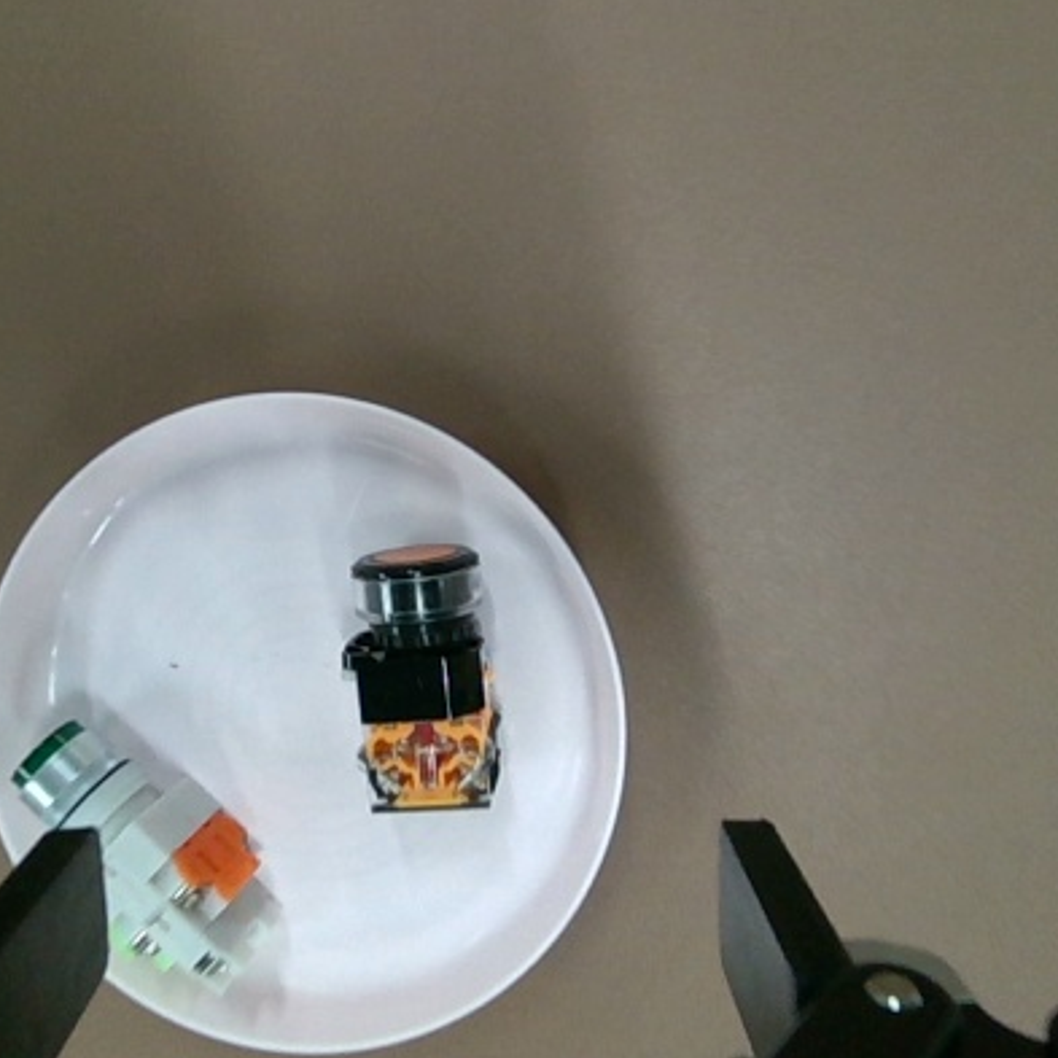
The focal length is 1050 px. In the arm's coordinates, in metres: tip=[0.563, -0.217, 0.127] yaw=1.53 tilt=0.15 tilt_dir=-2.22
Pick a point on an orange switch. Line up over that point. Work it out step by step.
Orange switch: at (424, 679)
Spot straight below the gripper: (488, 672)
Error right in the image ≈ -0.016 m
Error up in the image ≈ -0.001 m
Image right, in the arm's axes = (cos(yaw), sin(yaw)) = (cos(1.53), sin(1.53)) = (0.041, 0.999)
Image up, in the arm's axes = (-sin(yaw), cos(yaw)) = (-0.999, 0.041)
Move = error right × image right + error up × image up = -0.016 × (0.041, 0.999) + (-0.001) × (-0.999, 0.041) = (0.000, -0.016) m
New position = tip + move = (0.563, -0.217) + (0.000, -0.016) = (0.563, -0.233) m
Length of the move = √(0.000² + (-0.016)²) = 0.016 m
Lined up already (within 0.02 m)? 0.016 < 0.02, so yes
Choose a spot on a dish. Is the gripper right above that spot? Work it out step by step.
Dish: at (84, 569)
Spot straight below the gripper: (488, 672)
Error right in the image ≈ -0.120 m
Error up in the image ≈ 0.025 m
Image right, in the arm's axes = (cos(yaw), sin(yaw)) = (cos(1.53), sin(1.53)) = (0.041, 0.999)
Image up, in the arm's axes = (-sin(yaw), cos(yaw)) = (-0.999, 0.041)
Move = error right × image right + error up × image up = -0.120 × (0.041, 0.999) + 0.025 × (-0.999, 0.041) = (-0.030, -0.119) m
New position = tip + move = (0.563, -0.217) + (-0.030, -0.119) = (0.533, -0.336) m
Length of the move = √((-0.030)² + (-0.119)²) = 0.123 m
Lined up (within 0.02 m)? 0.123 ≥ 0.02, so no
